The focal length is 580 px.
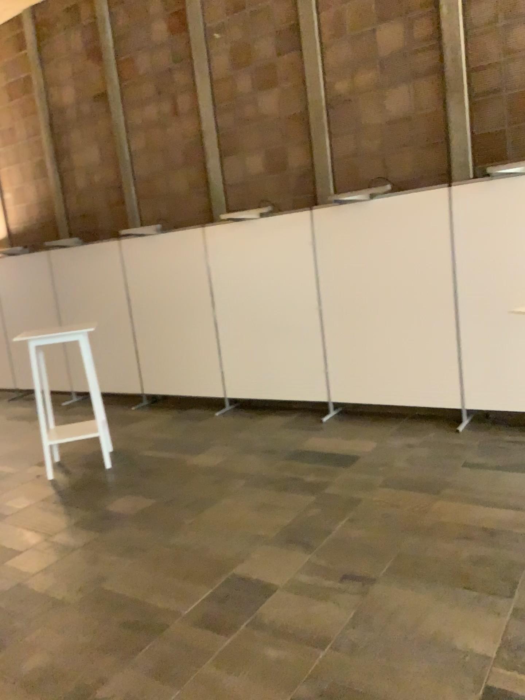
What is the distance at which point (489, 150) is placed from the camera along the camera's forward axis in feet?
15.0

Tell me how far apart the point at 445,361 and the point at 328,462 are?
52.7 inches

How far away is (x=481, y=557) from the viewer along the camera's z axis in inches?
113

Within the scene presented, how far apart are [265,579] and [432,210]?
3.17 metres

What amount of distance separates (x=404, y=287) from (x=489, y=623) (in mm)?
3005

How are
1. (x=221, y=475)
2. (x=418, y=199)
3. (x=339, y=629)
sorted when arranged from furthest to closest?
1. (x=418, y=199)
2. (x=221, y=475)
3. (x=339, y=629)

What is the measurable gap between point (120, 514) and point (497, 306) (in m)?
3.19

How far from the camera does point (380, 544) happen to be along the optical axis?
3117mm

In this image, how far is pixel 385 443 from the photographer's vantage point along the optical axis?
462cm

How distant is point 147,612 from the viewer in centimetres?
275

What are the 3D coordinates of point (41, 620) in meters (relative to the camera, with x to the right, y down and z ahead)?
(-1.05, 1.32, 2.78)

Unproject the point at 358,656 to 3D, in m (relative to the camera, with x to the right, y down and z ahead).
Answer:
(0.38, 1.24, 2.31)

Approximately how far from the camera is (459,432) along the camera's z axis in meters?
4.61

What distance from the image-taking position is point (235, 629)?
2.55 meters

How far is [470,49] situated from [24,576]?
4.75m

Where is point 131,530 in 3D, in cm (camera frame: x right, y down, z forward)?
(-81, 117, 362)

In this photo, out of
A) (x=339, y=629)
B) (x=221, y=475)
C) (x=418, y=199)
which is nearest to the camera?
(x=339, y=629)

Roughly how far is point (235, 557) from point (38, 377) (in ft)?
7.65

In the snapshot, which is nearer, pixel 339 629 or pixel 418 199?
pixel 339 629

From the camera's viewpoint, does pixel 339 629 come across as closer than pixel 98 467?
Yes

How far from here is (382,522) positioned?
3352 millimetres

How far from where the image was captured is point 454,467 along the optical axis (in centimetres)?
397
